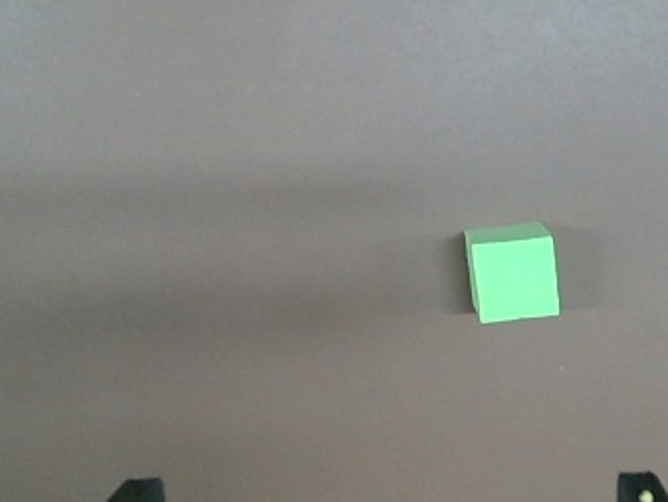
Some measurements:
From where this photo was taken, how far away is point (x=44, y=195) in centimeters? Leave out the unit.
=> 63.8
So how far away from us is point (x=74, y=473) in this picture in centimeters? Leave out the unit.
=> 68.9
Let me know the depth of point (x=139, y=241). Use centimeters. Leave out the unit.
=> 63.7
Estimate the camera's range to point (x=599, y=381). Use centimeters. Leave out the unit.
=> 61.6
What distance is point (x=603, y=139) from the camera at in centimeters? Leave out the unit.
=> 57.3
